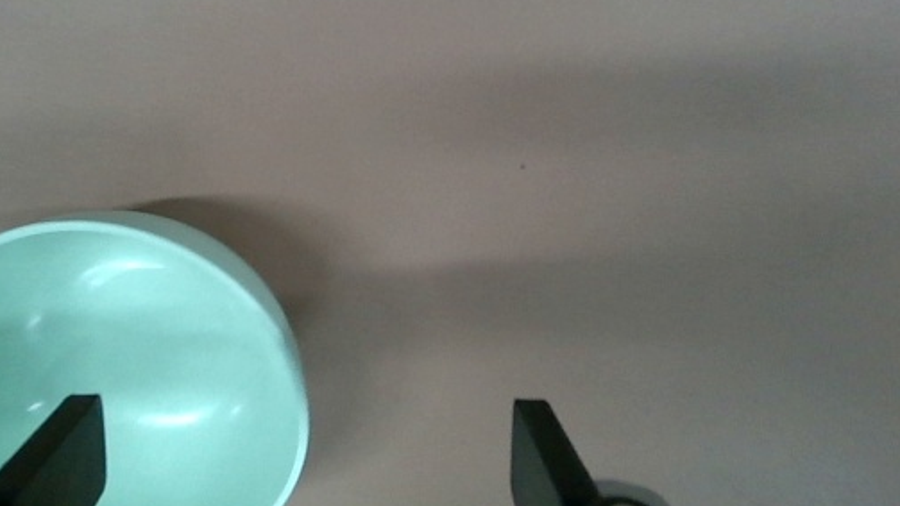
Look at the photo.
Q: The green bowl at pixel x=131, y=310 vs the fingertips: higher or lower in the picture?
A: higher
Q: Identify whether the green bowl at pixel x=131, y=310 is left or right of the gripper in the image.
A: left
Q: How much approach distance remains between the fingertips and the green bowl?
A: 10.9 centimetres
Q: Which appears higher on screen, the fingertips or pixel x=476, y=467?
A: the fingertips
